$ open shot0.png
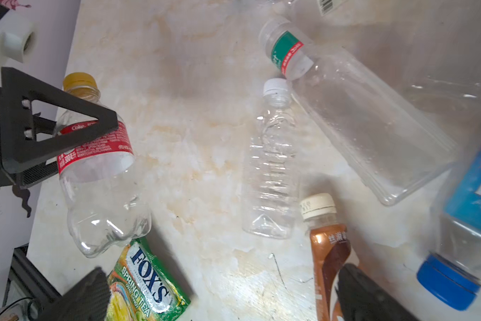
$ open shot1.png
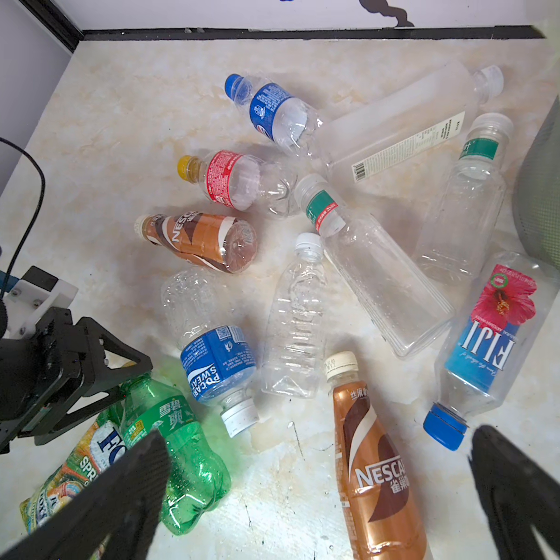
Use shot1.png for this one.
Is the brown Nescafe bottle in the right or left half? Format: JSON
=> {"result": "right"}
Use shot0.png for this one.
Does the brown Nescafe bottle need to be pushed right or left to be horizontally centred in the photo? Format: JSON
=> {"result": "left"}
